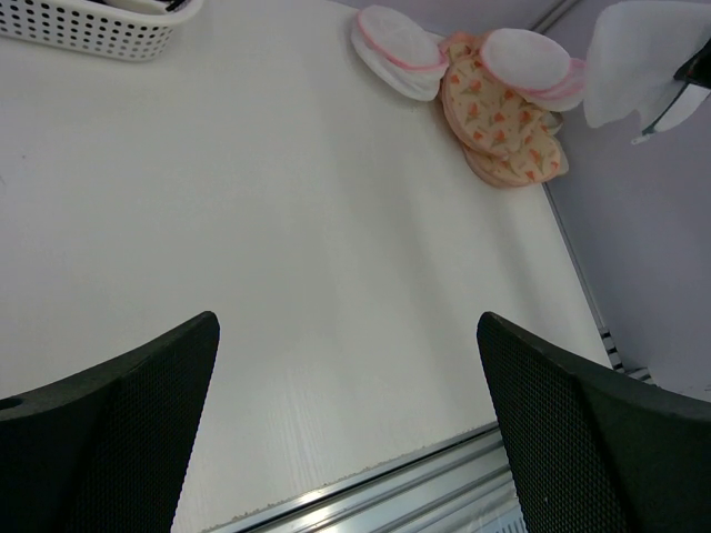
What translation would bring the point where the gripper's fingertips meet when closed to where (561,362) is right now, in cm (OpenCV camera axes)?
(4.9, 0.3, -5.2)

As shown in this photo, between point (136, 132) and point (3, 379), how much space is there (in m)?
0.266

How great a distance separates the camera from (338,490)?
0.439m

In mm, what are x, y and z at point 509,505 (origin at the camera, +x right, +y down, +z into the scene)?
(191, 296, 540)

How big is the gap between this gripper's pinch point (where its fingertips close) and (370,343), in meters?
0.377

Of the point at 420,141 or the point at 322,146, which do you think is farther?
the point at 420,141

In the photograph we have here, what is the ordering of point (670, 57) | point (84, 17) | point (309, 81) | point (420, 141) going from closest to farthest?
point (84, 17) → point (670, 57) → point (309, 81) → point (420, 141)

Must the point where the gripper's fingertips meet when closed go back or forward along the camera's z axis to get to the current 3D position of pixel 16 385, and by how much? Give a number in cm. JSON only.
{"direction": "forward", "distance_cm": 19.1}

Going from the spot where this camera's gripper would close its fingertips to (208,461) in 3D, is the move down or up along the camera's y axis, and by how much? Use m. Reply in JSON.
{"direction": "down", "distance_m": 0.155}

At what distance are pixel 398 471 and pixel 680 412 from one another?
18.19 inches

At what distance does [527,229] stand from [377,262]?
346mm

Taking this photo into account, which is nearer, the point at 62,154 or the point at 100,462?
the point at 100,462

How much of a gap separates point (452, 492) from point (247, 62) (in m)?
0.597

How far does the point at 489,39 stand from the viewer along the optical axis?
77.2 centimetres

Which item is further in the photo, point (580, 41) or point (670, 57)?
point (580, 41)

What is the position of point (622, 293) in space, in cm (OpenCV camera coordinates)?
(51.4, 4.8, 83.5)

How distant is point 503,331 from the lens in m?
0.126

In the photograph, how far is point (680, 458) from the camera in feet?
0.191

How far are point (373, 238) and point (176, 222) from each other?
0.246 m

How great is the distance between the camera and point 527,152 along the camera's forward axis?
30.38 inches

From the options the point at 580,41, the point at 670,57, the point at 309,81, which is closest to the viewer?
the point at 670,57

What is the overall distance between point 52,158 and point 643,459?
1.637 ft

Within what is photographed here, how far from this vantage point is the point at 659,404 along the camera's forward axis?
2.81 inches

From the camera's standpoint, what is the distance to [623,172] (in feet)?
2.677

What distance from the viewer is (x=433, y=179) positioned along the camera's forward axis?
683 millimetres

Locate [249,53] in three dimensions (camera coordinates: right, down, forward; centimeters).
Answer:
(-14.4, -28.9, 58.2)

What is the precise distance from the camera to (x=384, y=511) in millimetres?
457
